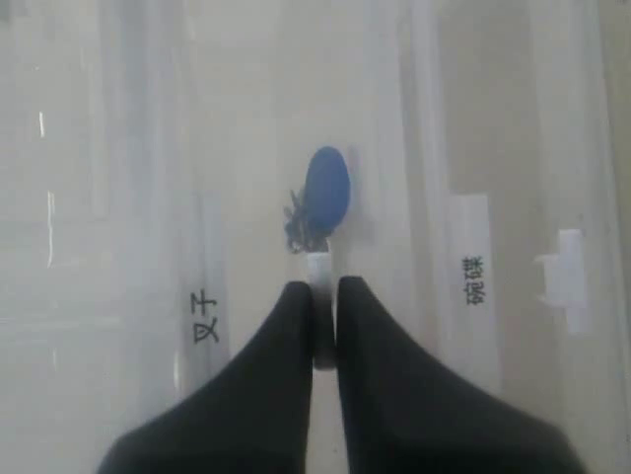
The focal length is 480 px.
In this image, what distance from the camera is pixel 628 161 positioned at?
0.517ft
